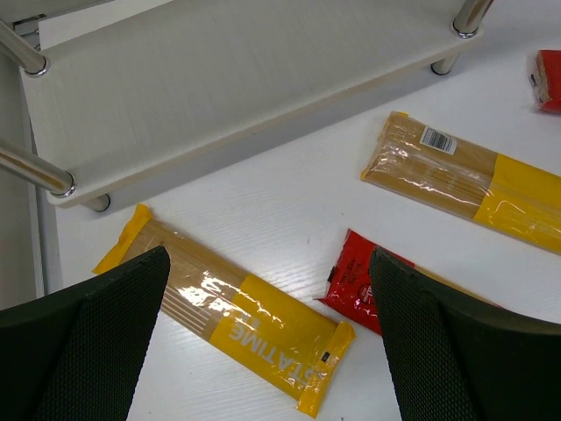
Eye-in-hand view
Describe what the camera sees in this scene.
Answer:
Several flat packets in brown, yellow and red lie on a white surface, and one of them has large lettering on its yellow part. Above them is a white shelf held up by shiny metal posts. Two dark gripper fingers reach in from the bottom of the view.
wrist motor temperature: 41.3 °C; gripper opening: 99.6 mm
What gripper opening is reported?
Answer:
99.6 mm
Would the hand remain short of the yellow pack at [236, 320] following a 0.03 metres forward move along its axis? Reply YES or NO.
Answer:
YES
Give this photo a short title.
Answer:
Packets below a white shelf
